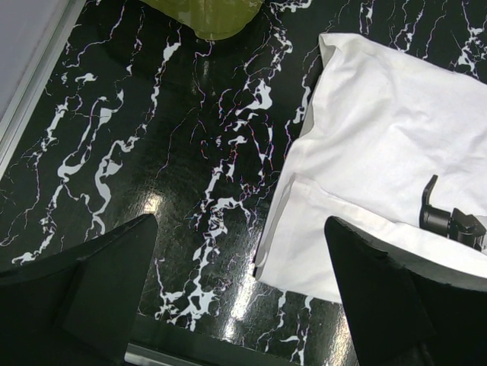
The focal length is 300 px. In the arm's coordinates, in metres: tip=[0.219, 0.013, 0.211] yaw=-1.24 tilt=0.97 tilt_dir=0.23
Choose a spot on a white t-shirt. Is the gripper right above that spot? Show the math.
White t-shirt: pixel (393, 121)
Spot straight below the gripper: (216, 219)
Gap right in the image ≈ 0.229 m
Gap up in the image ≈ 0.130 m
Image right, in the arm's axes = (cos(yaw), sin(yaw)) = (cos(-1.24), sin(-1.24)) = (0.325, -0.946)
Image up, in the arm's axes = (-sin(yaw), cos(yaw)) = (0.946, 0.325)
Move = gap right · image right + gap up · image up = 0.229 · (0.325, -0.946) + 0.130 · (0.946, 0.325) = (0.197, -0.174) m
Goal = tip + move = (0.219, 0.013) + (0.197, -0.174) = (0.416, -0.161) m
Length of the move = √(0.197² + (-0.174)²) = 0.263 m
Lined up (within 0.02 m)? 0.263 ≥ 0.02, so no
